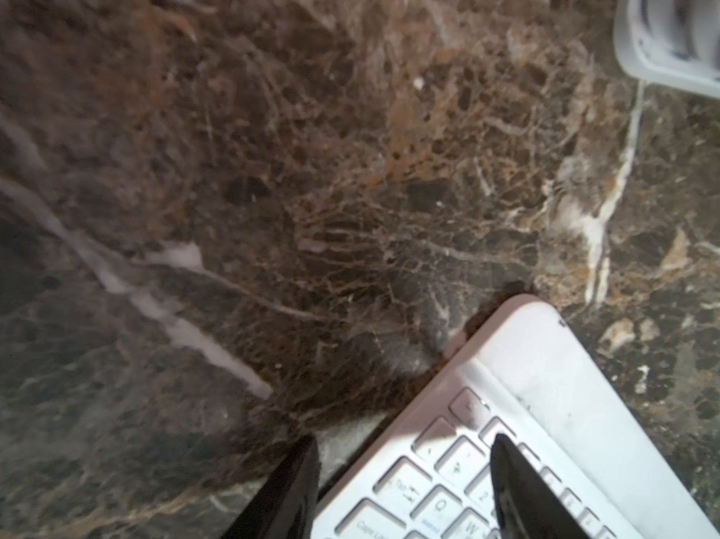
(1) If I wanted my jaws lined up with the white keypad at pixel (470, 530), how far would I slide sideways? Reply in plain English.
Solution: 1.0 in to the right, more or less.
(2) For the tool to point directly at the white keypad at pixel (470, 530), does it move up or down in the camera picture? Reply in plain English.
Solution: Down from the camera's view.
